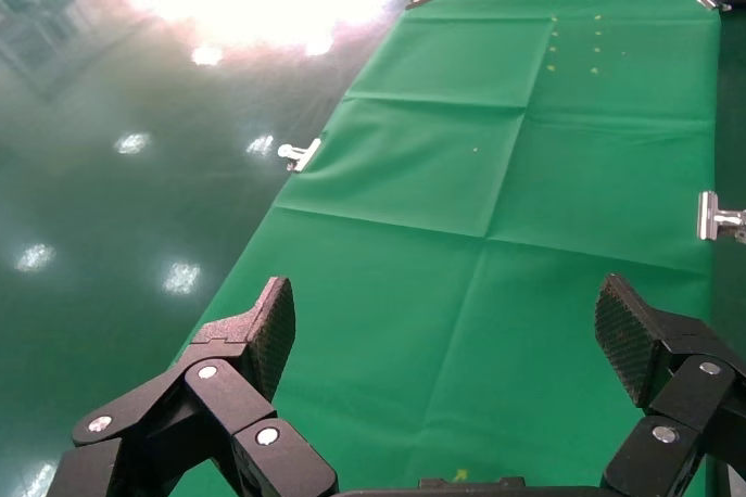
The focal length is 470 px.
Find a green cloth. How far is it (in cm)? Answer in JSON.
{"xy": [503, 179], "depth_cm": 67.1}
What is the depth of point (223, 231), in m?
0.670
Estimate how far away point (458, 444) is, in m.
0.471
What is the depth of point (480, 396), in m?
0.495
